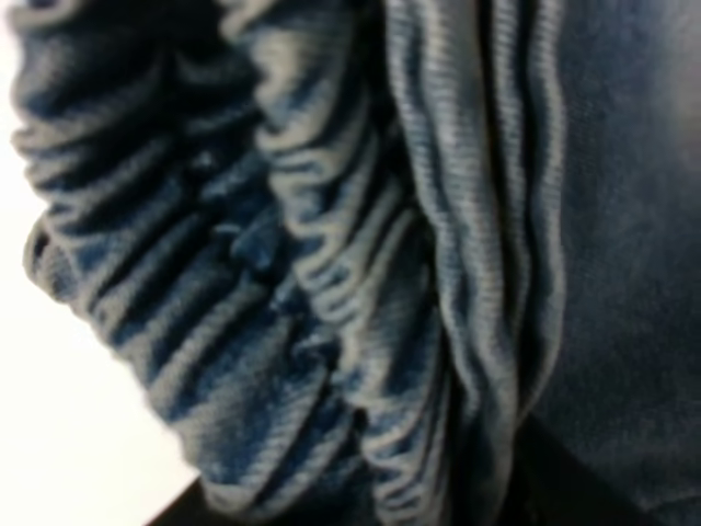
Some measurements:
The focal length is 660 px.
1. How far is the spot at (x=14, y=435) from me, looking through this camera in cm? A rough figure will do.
16
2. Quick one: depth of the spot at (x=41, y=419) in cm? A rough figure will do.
16
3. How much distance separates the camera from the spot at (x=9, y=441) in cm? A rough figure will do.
16
